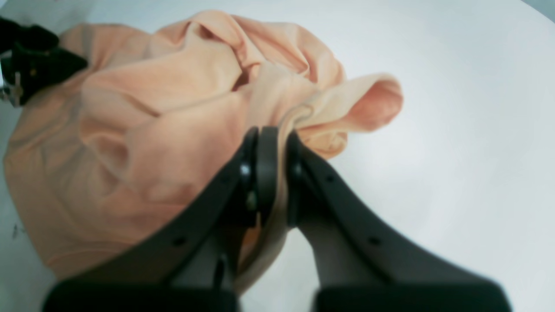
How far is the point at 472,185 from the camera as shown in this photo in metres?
0.29

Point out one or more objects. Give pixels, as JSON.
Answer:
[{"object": "bunched T-shirt", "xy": [130, 130]}]

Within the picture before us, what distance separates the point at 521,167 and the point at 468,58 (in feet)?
0.53

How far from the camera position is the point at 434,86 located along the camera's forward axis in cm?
32.9

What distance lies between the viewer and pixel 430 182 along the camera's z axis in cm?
29.0

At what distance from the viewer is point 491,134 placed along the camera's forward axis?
0.31 metres

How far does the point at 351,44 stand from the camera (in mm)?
354

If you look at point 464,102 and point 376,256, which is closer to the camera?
point 376,256

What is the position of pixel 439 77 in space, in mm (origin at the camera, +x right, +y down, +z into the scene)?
(228, -110, 332)

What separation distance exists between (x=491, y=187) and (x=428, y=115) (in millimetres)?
115

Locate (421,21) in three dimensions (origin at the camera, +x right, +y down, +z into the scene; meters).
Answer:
(0.219, -0.206, 0.359)

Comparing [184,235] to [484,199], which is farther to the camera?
[484,199]

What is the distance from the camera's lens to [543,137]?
303mm

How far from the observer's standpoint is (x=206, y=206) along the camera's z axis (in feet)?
0.24

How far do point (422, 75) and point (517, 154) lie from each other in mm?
156

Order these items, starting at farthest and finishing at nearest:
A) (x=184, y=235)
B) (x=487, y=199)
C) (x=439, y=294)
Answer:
1. (x=487, y=199)
2. (x=184, y=235)
3. (x=439, y=294)

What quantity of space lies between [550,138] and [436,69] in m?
0.17

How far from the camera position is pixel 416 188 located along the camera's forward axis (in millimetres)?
289
